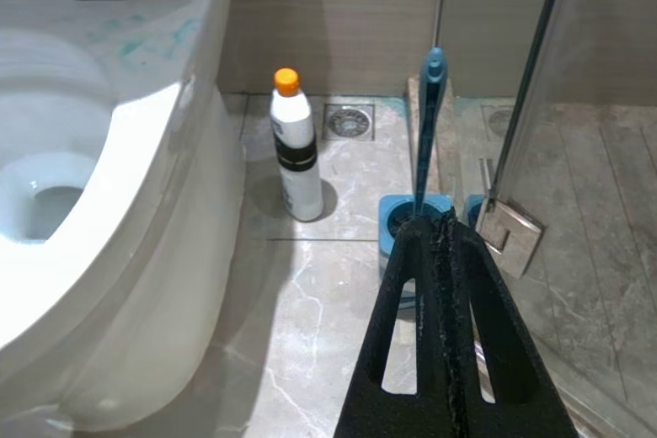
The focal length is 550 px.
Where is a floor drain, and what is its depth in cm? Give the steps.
Position in the image: (349, 118)
Edges: (325, 122), (372, 122)
Apparent size = 372 - 325 = 47 px
Physical size ≈ 9.4 cm
Distance from the camera = focal length · physical size / apparent size = 550 · 9.4 / 47 = 110.0 cm
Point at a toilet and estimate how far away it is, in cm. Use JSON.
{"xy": [42, 162], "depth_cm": 67.4}
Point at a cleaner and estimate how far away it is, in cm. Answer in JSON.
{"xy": [290, 109], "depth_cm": 75.8}
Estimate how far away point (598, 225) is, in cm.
48.2
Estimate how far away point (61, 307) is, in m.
0.40
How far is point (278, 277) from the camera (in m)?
0.89
